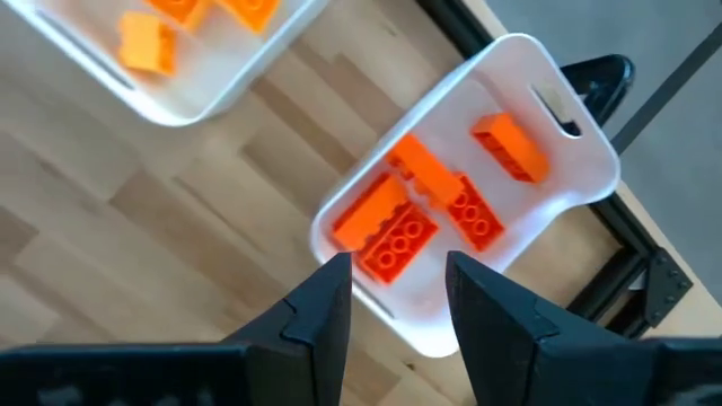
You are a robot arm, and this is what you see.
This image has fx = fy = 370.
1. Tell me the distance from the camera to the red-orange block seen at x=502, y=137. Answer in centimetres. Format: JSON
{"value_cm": 28.8}
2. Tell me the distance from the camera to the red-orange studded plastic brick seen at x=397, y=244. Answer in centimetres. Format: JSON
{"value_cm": 30.0}
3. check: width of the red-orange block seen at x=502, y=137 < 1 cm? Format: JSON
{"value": false}
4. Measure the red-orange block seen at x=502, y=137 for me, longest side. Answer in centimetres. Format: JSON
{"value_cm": 7.1}
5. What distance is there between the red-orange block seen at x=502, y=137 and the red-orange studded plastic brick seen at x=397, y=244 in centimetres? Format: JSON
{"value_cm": 11.9}
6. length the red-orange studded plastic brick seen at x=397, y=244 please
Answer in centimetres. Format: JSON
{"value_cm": 6.6}
